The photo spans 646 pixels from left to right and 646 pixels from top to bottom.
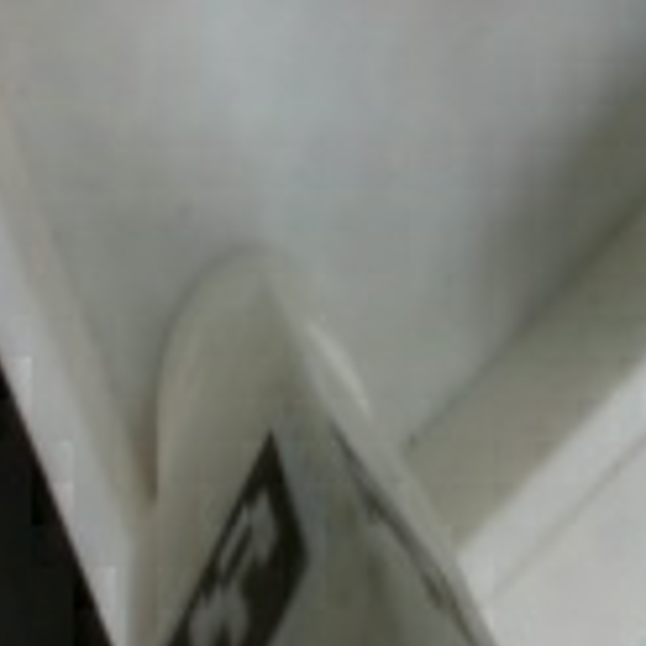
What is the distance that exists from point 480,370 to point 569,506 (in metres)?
0.026

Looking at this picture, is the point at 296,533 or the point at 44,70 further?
the point at 44,70

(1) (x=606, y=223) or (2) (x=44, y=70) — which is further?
(1) (x=606, y=223)

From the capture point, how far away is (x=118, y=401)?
0.140m

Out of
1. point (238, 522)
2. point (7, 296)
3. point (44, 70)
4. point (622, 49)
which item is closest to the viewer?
point (238, 522)

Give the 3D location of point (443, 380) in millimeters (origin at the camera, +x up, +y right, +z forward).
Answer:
(-6, 22, 153)

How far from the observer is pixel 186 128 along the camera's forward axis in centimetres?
13.6

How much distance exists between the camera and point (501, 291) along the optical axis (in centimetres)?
15.2

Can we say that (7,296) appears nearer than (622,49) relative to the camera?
Yes

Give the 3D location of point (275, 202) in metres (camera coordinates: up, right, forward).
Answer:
(0.012, -0.008, 0.141)

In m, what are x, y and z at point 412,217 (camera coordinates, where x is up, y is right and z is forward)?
(0.010, 0.016, 0.146)

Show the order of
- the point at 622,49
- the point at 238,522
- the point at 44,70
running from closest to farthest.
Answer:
1. the point at 238,522
2. the point at 44,70
3. the point at 622,49

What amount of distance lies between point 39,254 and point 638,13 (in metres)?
0.105

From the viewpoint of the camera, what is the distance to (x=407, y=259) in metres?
0.147

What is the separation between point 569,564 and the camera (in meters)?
0.133

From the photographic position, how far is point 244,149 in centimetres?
13.8

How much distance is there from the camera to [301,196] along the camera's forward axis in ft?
0.465

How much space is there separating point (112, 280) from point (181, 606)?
2.45 inches

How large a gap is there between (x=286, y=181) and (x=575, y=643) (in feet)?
0.207

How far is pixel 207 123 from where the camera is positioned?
5.36 inches

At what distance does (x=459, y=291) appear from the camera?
15.0 cm

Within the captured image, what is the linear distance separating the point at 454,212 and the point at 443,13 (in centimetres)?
2.0
